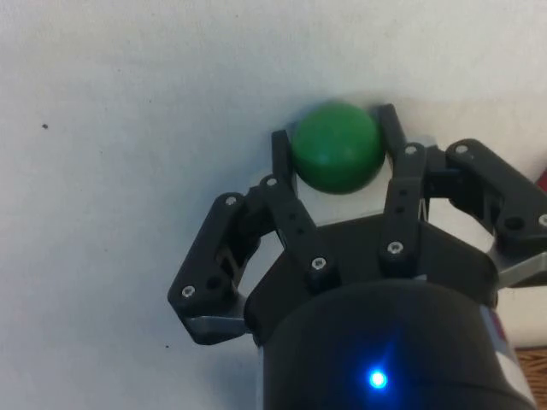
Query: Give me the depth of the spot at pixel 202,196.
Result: roughly 292mm
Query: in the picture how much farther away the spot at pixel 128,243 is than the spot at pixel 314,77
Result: roughly 70mm
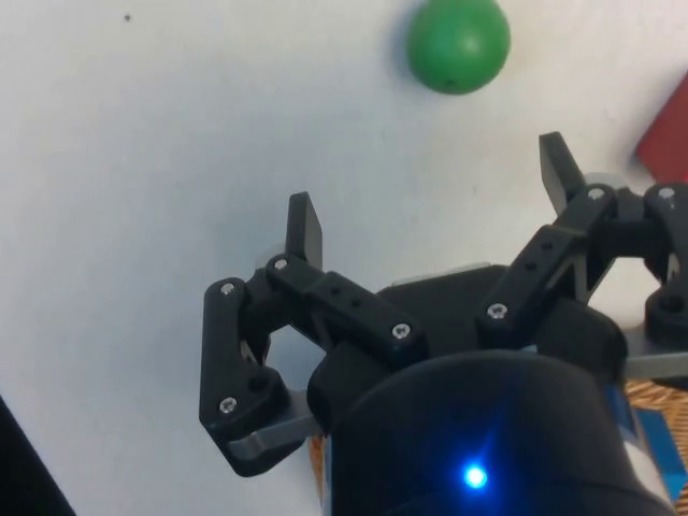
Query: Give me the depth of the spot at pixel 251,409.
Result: roughly 148mm
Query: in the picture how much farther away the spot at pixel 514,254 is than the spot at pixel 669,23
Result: roughly 79mm
